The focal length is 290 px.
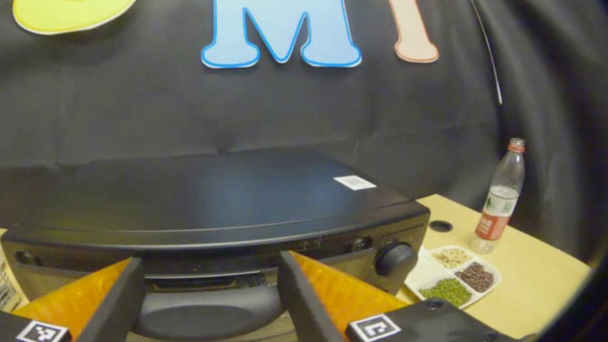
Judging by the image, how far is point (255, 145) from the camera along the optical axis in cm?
56.6

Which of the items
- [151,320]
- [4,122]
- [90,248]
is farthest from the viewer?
[4,122]

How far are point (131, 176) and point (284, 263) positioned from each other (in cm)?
23.6

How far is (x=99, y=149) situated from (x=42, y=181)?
151mm

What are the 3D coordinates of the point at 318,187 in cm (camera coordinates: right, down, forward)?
(1.5, 1.9, 28.8)

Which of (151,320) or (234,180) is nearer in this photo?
(151,320)

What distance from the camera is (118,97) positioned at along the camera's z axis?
1.376 feet

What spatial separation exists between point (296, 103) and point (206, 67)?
20.4 centimetres

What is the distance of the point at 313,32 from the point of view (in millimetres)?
563

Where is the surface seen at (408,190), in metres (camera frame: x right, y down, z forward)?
(0.297, 0.068, 0.762)

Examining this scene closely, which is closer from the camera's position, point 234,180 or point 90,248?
point 90,248

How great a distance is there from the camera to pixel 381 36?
0.649 metres

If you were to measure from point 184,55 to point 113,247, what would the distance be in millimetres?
443

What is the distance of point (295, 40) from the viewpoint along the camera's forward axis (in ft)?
1.808

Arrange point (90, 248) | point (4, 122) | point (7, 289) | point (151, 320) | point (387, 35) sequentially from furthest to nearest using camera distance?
point (387, 35) → point (4, 122) → point (7, 289) → point (90, 248) → point (151, 320)

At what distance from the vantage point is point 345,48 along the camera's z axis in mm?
606

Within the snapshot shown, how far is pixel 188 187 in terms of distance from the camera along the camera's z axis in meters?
0.270

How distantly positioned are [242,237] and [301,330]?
0.101 metres

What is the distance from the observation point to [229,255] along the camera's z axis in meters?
0.180

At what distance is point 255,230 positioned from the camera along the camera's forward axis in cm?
20.0

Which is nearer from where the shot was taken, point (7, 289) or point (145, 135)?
point (7, 289)

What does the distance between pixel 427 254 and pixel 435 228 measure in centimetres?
14.4

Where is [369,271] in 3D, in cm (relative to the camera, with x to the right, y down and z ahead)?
(6.6, 10.2, 24.1)
